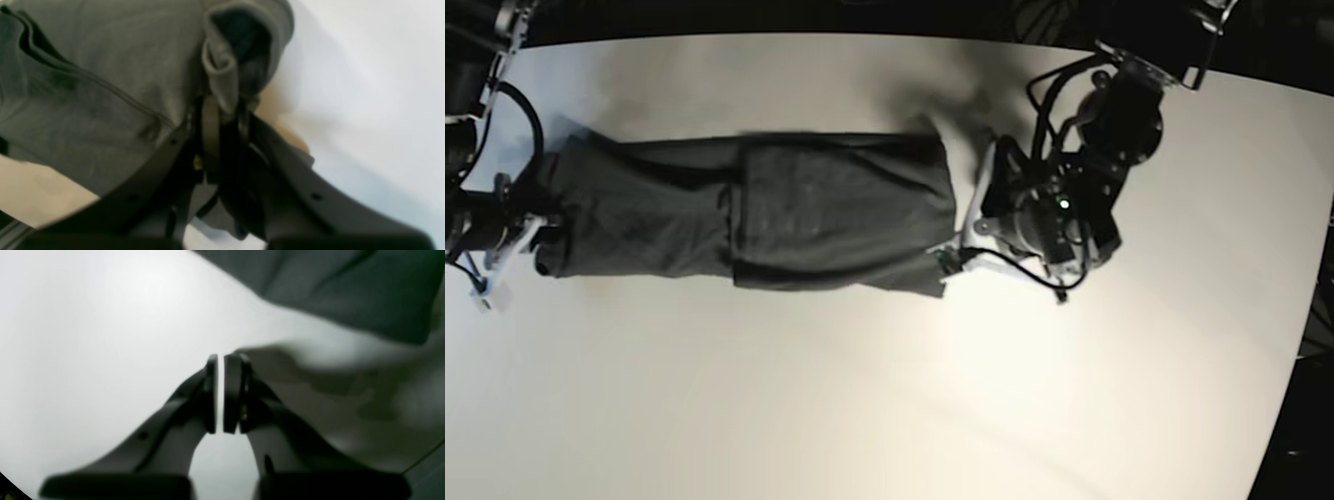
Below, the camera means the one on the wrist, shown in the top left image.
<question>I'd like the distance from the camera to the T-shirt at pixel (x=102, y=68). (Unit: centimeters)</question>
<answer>14.7</answer>
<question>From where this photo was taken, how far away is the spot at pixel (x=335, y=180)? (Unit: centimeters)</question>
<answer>14.8</answer>
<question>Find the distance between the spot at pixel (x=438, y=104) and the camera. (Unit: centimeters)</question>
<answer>11.8</answer>
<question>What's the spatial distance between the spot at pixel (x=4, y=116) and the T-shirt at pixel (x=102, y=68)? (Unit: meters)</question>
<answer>0.119</answer>
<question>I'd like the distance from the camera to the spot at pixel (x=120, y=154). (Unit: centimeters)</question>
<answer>17.0</answer>
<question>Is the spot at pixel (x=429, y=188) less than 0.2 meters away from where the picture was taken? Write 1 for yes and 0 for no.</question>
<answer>1</answer>
